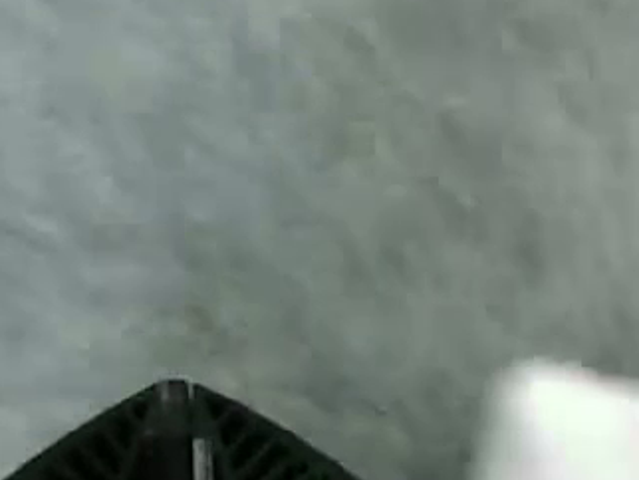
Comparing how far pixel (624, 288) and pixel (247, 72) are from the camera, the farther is pixel (624, 288).
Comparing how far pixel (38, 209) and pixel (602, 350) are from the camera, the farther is pixel (602, 350).
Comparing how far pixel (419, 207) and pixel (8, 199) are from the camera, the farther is pixel (419, 207).
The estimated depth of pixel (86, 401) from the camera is 13.0cm.
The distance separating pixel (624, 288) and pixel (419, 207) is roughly 4.0cm.
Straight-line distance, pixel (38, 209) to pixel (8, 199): 0.4cm.
